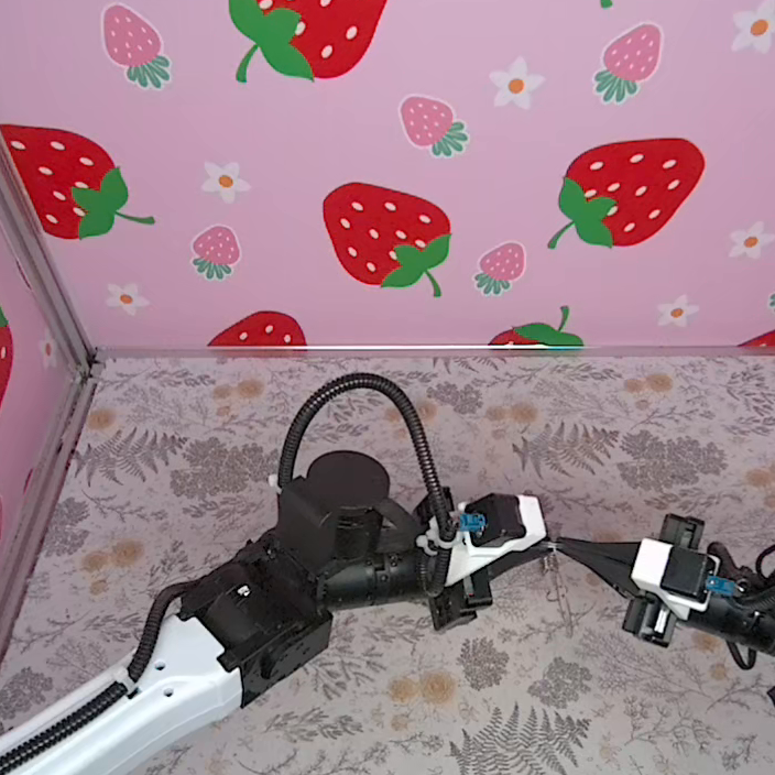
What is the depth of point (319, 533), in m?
0.518
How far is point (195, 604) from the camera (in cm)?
53.1
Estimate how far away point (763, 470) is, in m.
1.106
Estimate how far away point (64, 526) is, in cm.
104.4
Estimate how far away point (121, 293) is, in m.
1.193
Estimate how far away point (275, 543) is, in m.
0.559
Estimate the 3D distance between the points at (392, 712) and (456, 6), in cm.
78.9
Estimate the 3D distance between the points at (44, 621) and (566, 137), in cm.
87.2
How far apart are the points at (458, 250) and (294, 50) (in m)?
0.345
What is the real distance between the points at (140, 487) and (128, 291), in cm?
30.8
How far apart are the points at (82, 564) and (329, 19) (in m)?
0.716
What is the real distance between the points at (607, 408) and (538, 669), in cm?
41.8
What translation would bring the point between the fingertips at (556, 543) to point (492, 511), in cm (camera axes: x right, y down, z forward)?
-6.2, -3.8, -11.5
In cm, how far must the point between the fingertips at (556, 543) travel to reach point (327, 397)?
25.5
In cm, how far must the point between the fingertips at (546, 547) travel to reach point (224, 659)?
28.0
